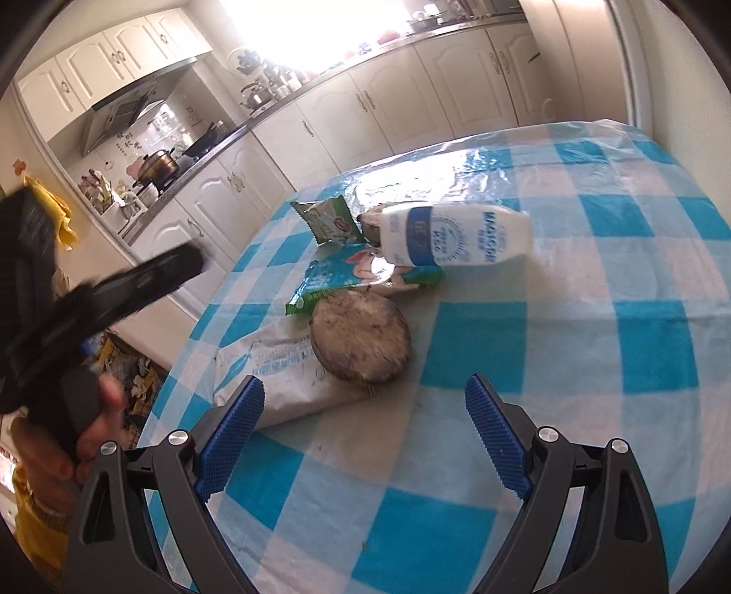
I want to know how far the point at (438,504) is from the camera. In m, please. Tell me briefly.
About 0.101 m from the camera.
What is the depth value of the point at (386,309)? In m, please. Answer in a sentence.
I'd say 0.167 m.
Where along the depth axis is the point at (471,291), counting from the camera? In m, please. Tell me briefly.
0.169 m, roughly.
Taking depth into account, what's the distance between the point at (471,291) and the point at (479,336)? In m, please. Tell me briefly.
~0.034 m
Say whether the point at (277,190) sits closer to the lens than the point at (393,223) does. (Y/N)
N
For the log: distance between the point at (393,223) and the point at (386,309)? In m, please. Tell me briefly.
Around 0.051 m.
